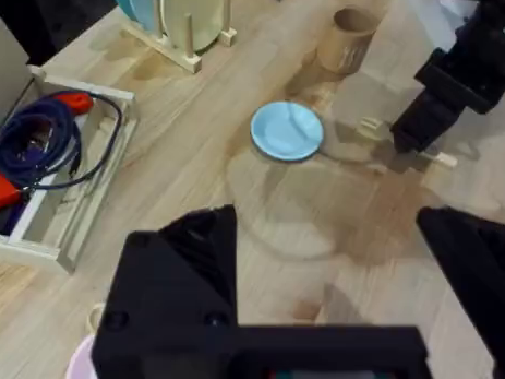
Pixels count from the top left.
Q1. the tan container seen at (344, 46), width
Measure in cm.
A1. 5.2 cm.

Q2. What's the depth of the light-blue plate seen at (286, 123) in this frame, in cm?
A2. 44.8 cm.

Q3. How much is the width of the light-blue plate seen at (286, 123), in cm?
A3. 7.9 cm.

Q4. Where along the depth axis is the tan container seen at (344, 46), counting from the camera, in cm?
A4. 46.3 cm.

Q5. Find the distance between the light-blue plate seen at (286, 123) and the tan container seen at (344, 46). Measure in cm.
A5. 11.6 cm.

